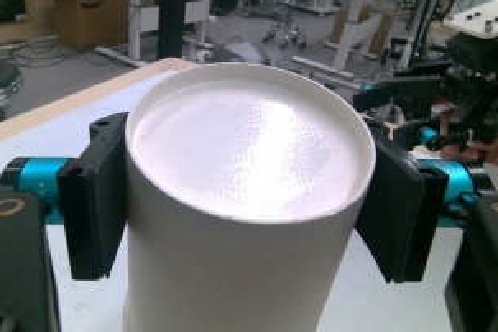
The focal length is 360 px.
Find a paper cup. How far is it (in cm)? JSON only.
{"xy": [252, 155], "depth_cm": 8.6}
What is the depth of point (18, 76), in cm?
113.2
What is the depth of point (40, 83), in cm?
205.1
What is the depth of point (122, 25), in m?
2.666
